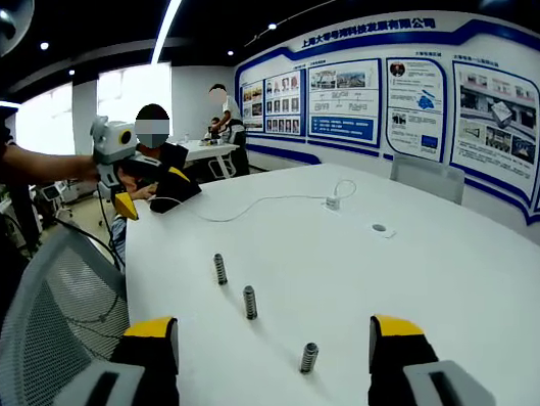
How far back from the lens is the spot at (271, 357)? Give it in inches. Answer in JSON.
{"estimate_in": 8}

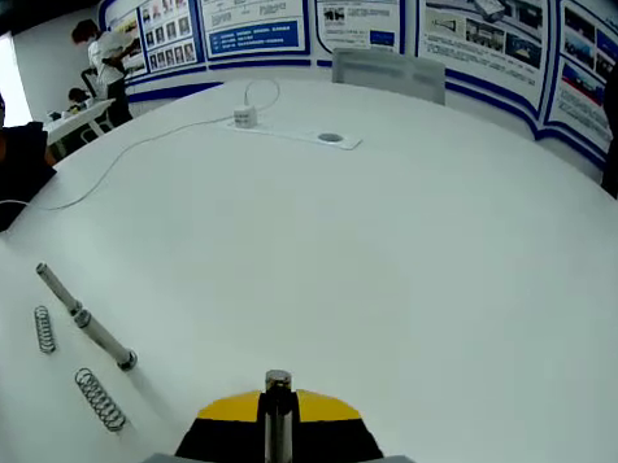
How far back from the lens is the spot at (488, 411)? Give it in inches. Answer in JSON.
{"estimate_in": 5}

